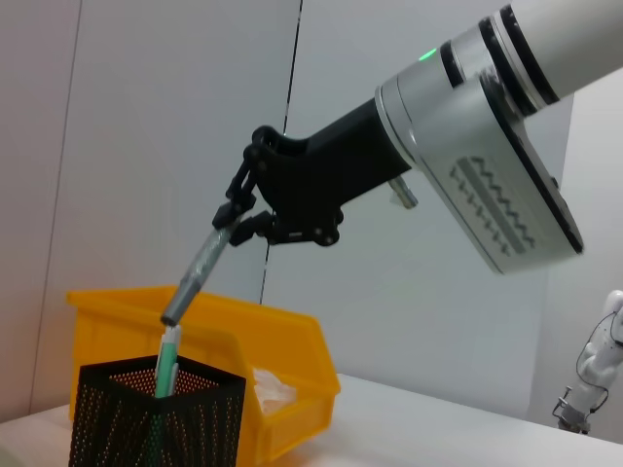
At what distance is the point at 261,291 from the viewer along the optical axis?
36.02 inches

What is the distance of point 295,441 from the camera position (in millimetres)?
485

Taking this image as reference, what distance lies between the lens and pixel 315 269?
88.0 cm

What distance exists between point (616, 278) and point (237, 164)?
1.84 metres

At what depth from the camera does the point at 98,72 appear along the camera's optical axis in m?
0.58

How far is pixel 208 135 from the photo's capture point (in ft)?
2.44

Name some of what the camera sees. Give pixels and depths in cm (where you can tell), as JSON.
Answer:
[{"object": "grey glitter glue pen", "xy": [196, 277]}, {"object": "yellow trash can", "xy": [290, 346], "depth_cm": 56.9}]

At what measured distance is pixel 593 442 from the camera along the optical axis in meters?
0.70

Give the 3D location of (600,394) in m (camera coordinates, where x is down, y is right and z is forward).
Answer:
(0.496, 0.919, 1.868)

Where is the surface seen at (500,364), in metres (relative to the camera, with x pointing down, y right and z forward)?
(0.169, 0.256, 0.783)

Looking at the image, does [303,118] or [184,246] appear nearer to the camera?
[184,246]

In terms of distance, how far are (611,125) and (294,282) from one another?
1.78 metres

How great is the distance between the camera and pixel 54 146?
0.54 meters

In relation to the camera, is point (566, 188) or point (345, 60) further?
point (566, 188)

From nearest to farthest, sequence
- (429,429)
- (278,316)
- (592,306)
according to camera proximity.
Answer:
(278,316), (429,429), (592,306)

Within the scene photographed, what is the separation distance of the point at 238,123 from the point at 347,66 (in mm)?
190

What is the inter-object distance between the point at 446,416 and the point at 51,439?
444 millimetres

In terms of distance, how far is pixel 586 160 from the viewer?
221.0cm
